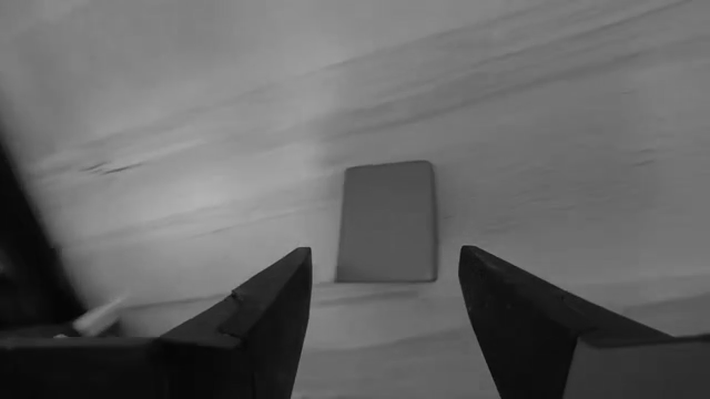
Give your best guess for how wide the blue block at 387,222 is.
3.1 cm

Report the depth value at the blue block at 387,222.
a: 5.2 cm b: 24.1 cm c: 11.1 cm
c

